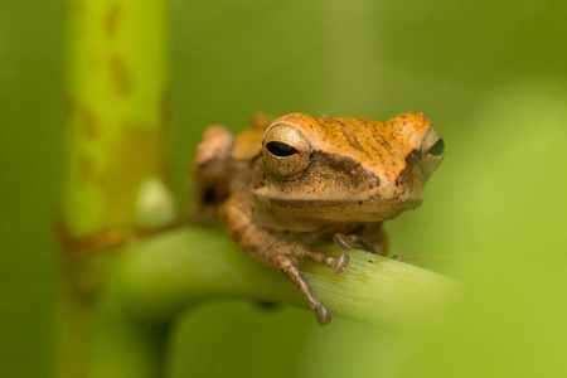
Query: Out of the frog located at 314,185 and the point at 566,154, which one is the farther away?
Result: The frog located at 314,185
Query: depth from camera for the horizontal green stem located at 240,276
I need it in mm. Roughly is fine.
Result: 87mm
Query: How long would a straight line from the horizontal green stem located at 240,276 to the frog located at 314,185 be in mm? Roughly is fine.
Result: 11mm
